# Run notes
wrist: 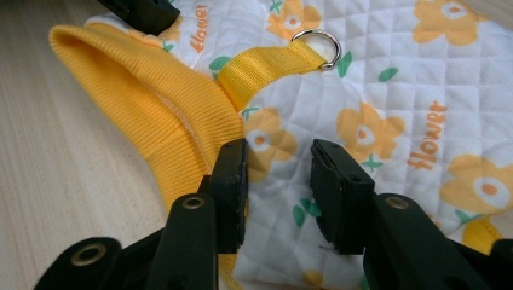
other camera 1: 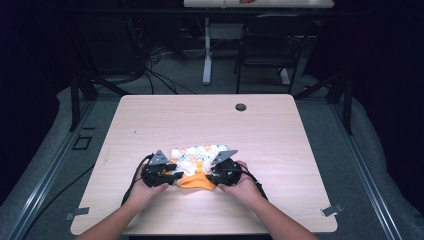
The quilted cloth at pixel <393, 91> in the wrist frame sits 0.116 meters from the camera.
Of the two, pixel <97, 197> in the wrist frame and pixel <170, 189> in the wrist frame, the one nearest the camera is pixel <170, 189> in the wrist frame.
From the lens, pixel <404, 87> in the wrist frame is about 0.114 meters away.
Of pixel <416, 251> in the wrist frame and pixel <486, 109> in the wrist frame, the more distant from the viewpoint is pixel <486, 109> in the wrist frame.
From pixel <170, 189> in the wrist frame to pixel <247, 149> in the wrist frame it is 0.033 meters.
